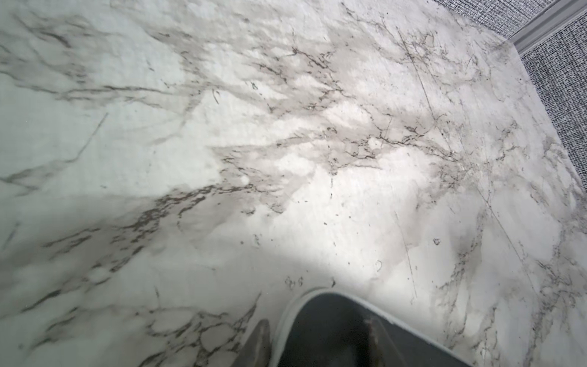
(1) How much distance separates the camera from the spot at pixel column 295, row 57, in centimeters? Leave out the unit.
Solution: 17.2
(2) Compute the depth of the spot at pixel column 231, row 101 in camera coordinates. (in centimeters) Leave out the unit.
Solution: 13.9
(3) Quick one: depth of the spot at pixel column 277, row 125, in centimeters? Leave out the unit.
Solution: 14.7
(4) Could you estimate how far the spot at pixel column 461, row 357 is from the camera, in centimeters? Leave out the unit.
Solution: 15.0
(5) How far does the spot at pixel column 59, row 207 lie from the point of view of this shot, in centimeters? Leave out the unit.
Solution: 9.5
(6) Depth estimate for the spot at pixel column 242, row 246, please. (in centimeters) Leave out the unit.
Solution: 11.6
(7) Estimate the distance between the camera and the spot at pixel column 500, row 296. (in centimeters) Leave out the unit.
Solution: 18.8
